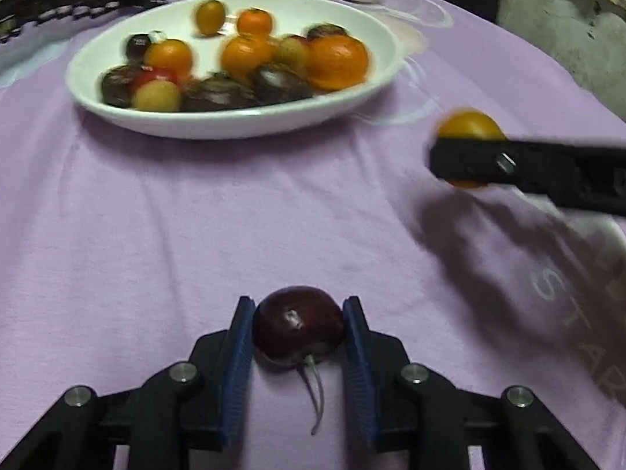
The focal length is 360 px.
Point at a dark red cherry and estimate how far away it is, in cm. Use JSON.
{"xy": [297, 331], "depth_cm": 10.4}
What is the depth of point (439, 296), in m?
0.14
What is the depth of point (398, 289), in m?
0.14
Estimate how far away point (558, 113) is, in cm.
25.5
